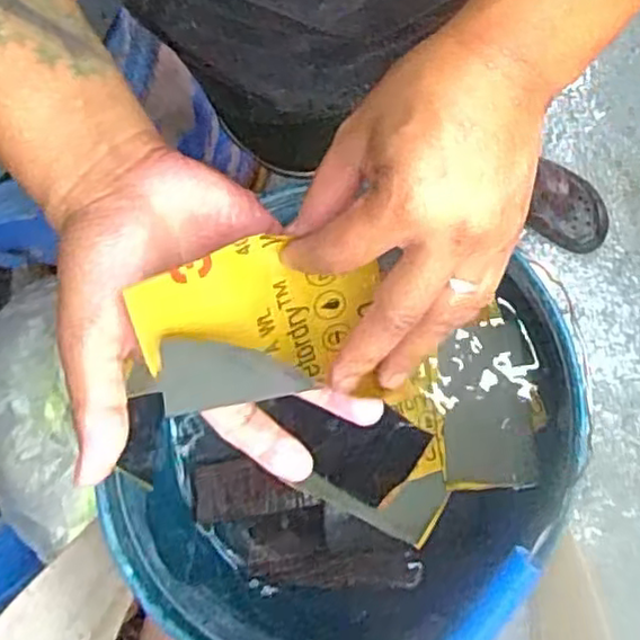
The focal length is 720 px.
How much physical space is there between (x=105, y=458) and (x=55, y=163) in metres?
0.134

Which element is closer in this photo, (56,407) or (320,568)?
(320,568)

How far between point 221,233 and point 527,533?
316 millimetres

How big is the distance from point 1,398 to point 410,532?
2.418 feet

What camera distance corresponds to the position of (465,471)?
0.554m

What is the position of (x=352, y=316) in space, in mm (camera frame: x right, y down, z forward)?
(18, -4, 385)

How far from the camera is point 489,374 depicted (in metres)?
0.559

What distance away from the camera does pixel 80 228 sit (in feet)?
1.162

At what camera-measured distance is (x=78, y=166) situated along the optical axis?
0.357 m

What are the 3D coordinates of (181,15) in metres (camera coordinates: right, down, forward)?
(-0.086, -0.190, 0.444)

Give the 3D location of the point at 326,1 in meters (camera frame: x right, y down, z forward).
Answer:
(0.002, -0.167, 0.363)

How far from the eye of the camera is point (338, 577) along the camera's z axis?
577 mm

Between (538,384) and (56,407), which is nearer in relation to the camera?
(538,384)

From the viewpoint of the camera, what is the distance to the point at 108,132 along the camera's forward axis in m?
0.362

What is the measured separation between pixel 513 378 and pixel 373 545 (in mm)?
158

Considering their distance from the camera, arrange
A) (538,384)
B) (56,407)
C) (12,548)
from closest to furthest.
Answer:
(538,384) < (56,407) < (12,548)

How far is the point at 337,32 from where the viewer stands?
0.392 metres

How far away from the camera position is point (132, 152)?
36.5 centimetres

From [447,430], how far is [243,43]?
31.7cm

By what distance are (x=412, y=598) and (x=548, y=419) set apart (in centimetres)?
15.6

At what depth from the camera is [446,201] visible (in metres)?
0.287

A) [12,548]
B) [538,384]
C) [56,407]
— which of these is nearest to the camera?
[538,384]
